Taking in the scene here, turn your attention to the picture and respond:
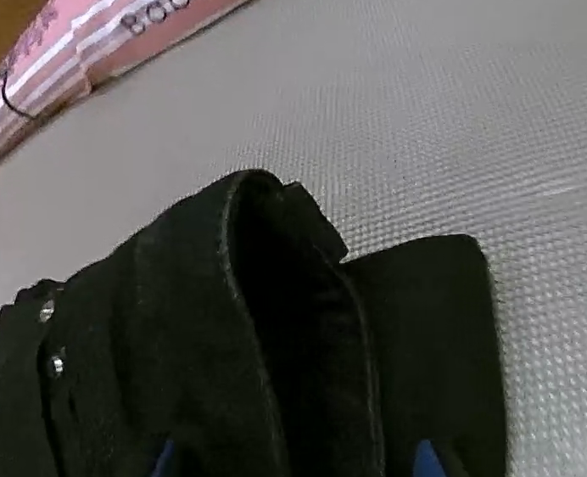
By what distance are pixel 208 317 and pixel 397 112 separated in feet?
0.45

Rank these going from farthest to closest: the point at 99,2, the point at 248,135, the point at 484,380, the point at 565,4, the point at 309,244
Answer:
the point at 99,2 → the point at 248,135 → the point at 565,4 → the point at 309,244 → the point at 484,380

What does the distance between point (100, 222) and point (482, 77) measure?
241mm

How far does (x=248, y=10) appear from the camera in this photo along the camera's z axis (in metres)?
0.39

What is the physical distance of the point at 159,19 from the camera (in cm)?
41.1

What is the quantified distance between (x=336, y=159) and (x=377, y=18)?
0.11m

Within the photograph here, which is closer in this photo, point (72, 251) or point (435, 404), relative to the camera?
point (435, 404)

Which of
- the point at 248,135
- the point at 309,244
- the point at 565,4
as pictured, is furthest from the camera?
the point at 248,135

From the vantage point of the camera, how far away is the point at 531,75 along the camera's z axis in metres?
0.19

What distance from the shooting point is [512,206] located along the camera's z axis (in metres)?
0.17

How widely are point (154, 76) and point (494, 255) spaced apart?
34.7 cm

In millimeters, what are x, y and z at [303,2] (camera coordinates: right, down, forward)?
(7, -168, 343)

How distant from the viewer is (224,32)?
0.39 meters

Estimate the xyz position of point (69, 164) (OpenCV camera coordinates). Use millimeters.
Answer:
(-193, -69, 424)

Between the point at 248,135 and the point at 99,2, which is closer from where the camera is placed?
the point at 248,135

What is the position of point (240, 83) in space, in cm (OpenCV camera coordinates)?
(-3.3, -9.9, 32.1)

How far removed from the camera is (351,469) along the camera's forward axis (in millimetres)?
124

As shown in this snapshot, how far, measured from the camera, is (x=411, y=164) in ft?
0.66

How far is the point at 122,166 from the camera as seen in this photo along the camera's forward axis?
350 mm

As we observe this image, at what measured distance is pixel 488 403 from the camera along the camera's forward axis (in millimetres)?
125

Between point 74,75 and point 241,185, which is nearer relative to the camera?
point 241,185

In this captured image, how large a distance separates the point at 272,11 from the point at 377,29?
0.394 feet

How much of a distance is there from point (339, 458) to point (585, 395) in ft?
0.23
